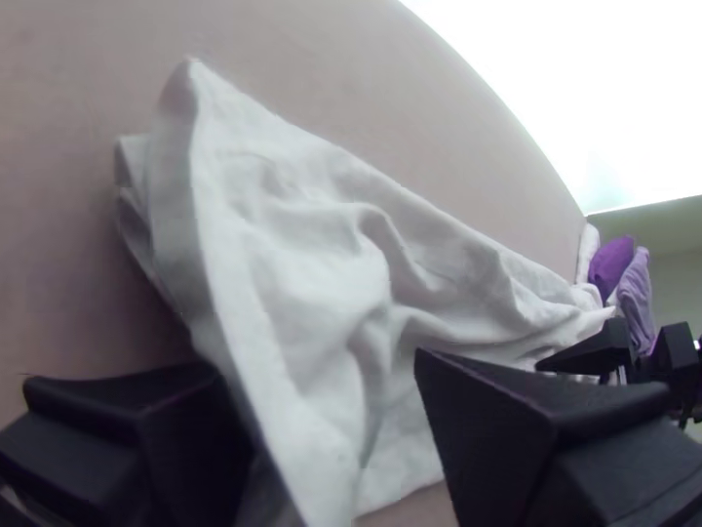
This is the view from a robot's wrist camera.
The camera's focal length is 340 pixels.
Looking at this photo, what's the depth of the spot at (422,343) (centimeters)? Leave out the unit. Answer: 15.6
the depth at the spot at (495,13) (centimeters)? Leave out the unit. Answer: 34.3
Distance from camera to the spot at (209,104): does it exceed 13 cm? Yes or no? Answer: no
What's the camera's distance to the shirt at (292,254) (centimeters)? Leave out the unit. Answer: 9.7
